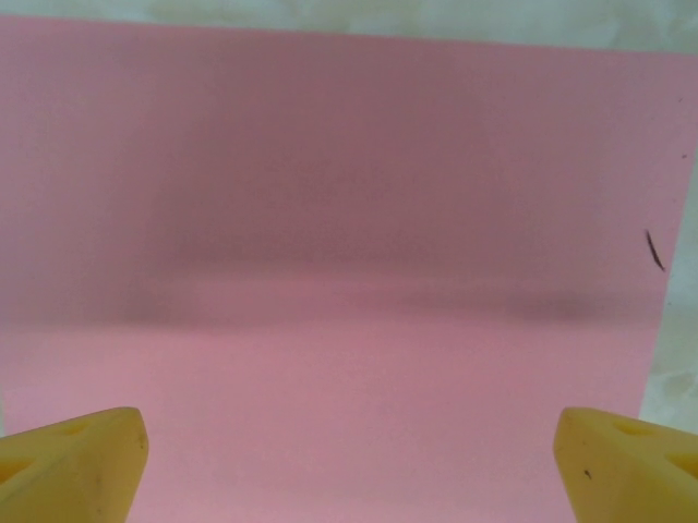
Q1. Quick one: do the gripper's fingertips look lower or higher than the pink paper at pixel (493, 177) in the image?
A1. lower

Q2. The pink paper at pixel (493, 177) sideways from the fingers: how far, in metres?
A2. right by 0.037 metres

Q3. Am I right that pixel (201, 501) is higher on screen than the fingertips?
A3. no

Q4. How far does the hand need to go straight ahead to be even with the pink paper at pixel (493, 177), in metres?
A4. 0.043 metres

